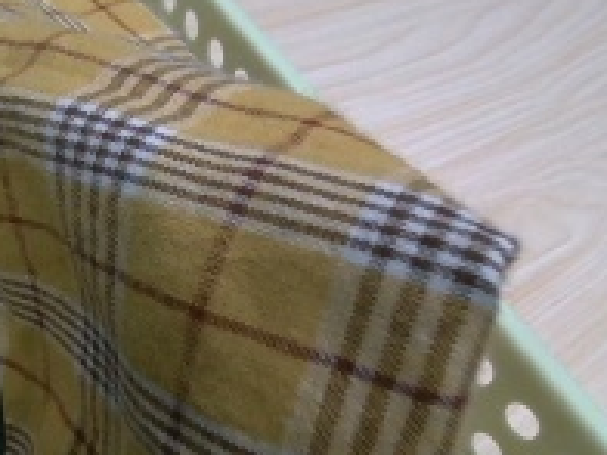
How far is pixel [82, 363] from me, looking through this camera (cm)? Tell me briefly.
Answer: It's about 9.8 cm away.
How distant is pixel [82, 363] from pixel [404, 348] (cm)? Tell me briefly.
Answer: It comes to 5.5 cm.
Tell me which of pixel [69, 261] and pixel [354, 69] is more distant from the lens. Tell me briefly.
Answer: pixel [354, 69]
Distance of pixel [404, 348] from the lens (cm)? Tell me briefly.
Answer: That's 6.5 cm.
Distance from camera to pixel [602, 246]: does it exceed 20 cm? (yes/no)
Answer: Yes.
